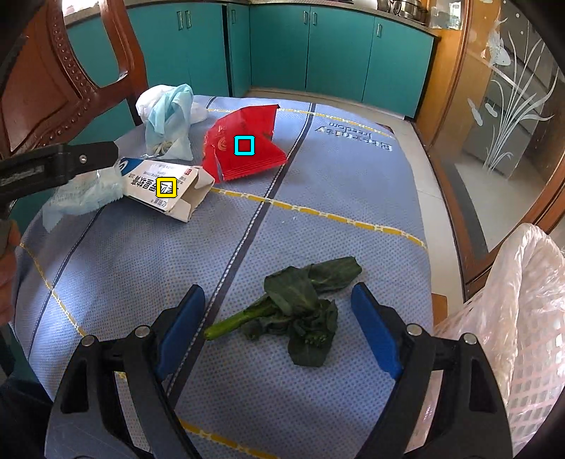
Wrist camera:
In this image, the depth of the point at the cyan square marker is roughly 6.6 inches.
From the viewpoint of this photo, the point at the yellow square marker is 5.3 inches away.
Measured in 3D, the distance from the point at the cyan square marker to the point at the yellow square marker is 2.8 inches.
